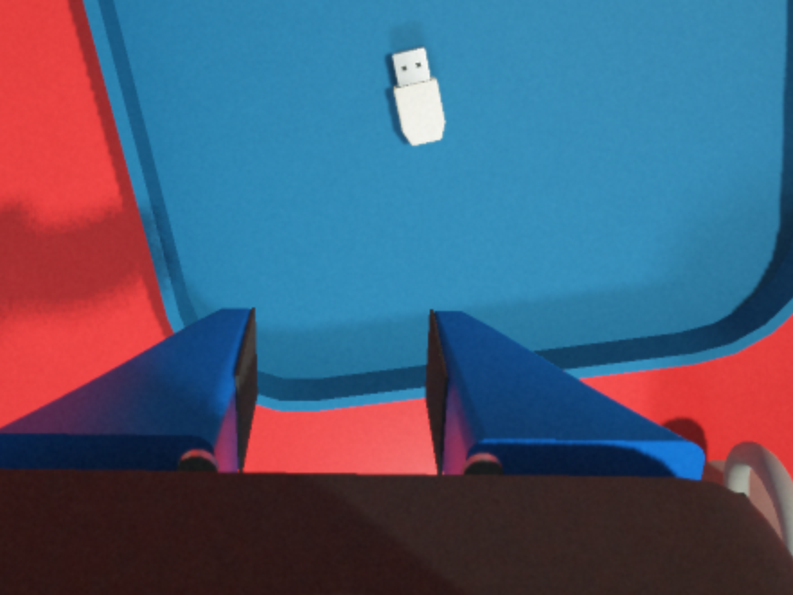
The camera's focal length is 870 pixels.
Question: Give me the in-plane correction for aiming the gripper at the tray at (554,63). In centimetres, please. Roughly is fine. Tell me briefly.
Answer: Shift it 8 centimetres right and 2 centimetres up.

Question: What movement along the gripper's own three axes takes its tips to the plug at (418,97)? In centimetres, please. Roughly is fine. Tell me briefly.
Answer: Should be 3 centimetres right, 1 centimetre up and 18 centimetres forward.

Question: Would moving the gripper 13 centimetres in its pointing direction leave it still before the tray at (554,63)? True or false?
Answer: True

